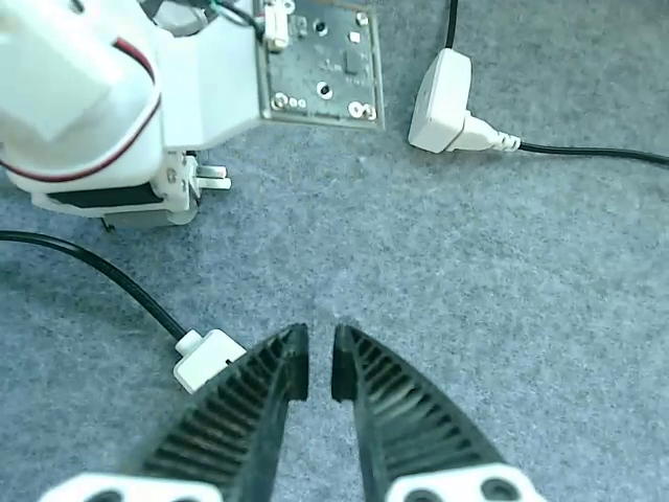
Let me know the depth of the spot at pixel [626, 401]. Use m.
0.249
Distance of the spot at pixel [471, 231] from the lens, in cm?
25.7
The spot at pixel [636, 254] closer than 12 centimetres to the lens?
no
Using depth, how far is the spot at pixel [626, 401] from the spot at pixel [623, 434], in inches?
0.7
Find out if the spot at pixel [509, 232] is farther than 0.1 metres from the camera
yes
